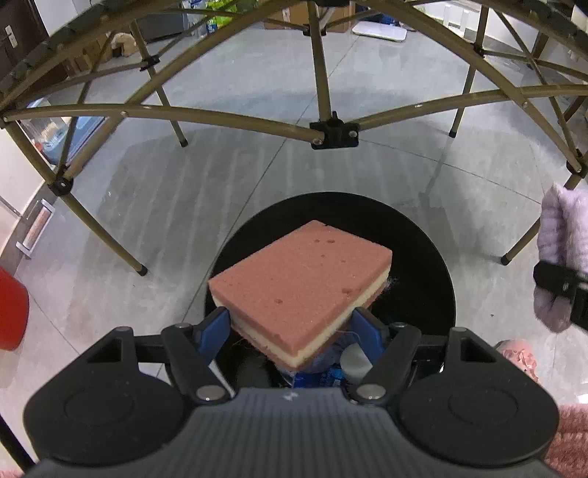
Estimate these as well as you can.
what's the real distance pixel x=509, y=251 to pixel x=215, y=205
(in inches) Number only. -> 27.3
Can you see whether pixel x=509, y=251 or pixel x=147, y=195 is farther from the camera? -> pixel x=147, y=195
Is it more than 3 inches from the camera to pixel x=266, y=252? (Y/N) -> Y
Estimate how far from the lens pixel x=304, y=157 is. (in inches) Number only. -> 27.1
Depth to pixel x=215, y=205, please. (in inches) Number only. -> 25.2
